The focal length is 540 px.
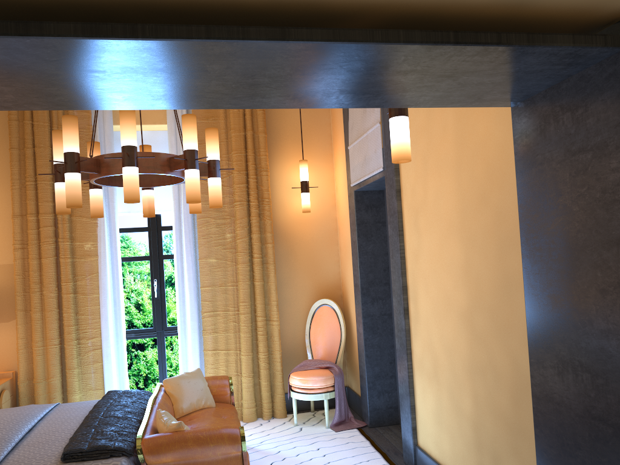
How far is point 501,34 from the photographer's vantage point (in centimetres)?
143

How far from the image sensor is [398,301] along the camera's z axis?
3.93 metres

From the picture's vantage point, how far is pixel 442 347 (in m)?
3.33

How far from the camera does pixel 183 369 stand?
5268 millimetres

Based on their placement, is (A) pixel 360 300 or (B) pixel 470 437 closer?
(B) pixel 470 437

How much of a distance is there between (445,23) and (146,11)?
79 centimetres

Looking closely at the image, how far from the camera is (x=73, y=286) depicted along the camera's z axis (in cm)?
505

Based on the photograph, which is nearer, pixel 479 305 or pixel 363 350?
pixel 479 305

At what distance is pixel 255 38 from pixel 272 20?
0.13m

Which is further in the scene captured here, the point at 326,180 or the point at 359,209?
the point at 326,180

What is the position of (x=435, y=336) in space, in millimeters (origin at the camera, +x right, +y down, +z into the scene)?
(799, 592, 3431)

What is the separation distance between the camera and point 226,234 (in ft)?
17.5

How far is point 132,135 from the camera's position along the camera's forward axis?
302 cm

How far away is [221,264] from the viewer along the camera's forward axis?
17.5 ft

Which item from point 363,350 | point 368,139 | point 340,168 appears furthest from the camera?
point 340,168

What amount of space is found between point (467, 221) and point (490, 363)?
760mm

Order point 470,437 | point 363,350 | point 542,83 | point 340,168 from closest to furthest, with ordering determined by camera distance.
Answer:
1. point 542,83
2. point 470,437
3. point 363,350
4. point 340,168

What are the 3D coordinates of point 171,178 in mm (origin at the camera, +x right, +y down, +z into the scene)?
(-968, -458, 3756)

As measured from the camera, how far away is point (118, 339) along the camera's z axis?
517cm

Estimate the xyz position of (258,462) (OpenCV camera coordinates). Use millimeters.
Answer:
(-403, 1703, 4184)

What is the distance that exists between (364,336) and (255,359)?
119 cm

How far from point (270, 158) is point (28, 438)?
11.0 ft

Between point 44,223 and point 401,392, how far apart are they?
352 cm
